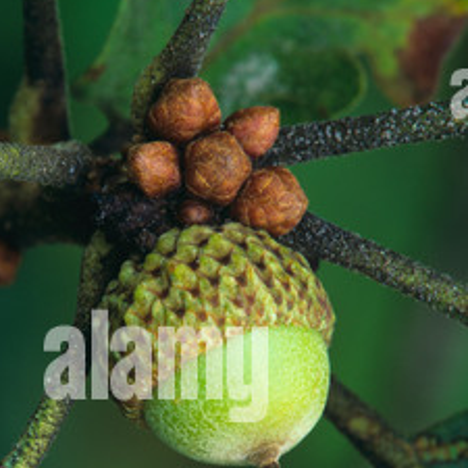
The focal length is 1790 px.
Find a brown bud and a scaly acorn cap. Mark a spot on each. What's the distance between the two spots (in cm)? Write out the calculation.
Brown bud: pixel (271, 200), depth ≈ 11.9 cm
Scaly acorn cap: pixel (213, 294), depth ≈ 11.5 cm
Gap in the image plane ≈ 0.8 cm
Depth gap = 11.9 - 11.5 = 0.4 cm
Distance = sqrt(gap in the image plane^2 + depth gap^2) = sqrt(0.8^2 + 0.4^2) = 0.9 cm
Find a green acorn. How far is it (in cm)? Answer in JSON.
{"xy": [223, 344], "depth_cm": 11.4}
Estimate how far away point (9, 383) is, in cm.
18.1
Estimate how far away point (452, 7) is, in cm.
16.5
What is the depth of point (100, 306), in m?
0.12
